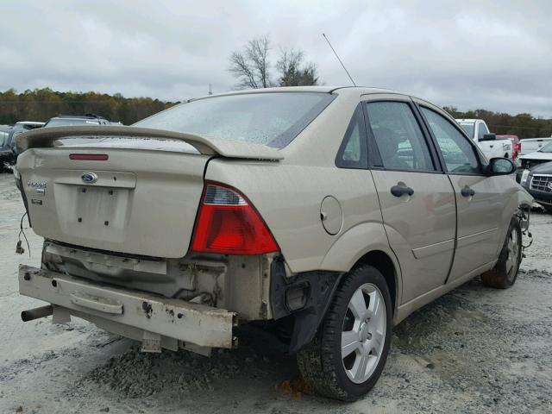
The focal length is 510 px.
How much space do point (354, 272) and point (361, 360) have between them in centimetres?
50

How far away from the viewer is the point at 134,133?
7.70 ft

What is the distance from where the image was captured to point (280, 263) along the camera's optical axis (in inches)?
89.0

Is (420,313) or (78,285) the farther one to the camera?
(420,313)

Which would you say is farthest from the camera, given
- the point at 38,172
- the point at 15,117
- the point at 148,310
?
the point at 15,117

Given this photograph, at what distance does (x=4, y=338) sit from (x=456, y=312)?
11.5ft

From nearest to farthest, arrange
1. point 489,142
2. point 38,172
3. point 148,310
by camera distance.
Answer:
point 148,310, point 38,172, point 489,142

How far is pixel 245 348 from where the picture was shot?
344 cm

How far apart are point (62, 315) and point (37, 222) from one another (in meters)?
0.52

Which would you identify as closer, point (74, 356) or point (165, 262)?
point (165, 262)

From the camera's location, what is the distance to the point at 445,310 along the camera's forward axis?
432 centimetres

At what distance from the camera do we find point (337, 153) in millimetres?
2711

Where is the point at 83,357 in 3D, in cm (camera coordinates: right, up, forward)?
(-124, -97, 330)

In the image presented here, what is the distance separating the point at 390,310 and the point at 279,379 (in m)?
0.77

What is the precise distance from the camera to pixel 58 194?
261cm

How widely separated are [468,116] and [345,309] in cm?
4449

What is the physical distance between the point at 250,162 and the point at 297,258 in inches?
18.8

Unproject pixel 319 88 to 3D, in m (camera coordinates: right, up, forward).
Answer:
(0.27, 0.74, 3.18)

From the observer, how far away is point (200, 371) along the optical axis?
3104mm

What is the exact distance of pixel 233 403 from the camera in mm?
2760

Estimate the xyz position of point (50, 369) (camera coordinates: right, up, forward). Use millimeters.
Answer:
(-1379, -994, 3133)

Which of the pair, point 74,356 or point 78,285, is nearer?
point 78,285

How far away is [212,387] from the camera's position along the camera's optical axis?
2.93 m
